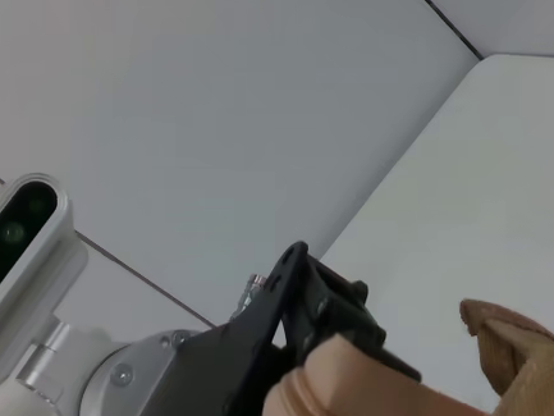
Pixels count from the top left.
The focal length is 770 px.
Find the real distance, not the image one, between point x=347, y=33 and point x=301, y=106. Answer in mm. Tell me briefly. Close to 88 millimetres.
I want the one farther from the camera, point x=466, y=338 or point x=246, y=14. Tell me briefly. Probably point x=246, y=14.
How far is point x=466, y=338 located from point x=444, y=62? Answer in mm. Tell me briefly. 359 millimetres
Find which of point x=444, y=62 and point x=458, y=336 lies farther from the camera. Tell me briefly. Farther: point x=444, y=62
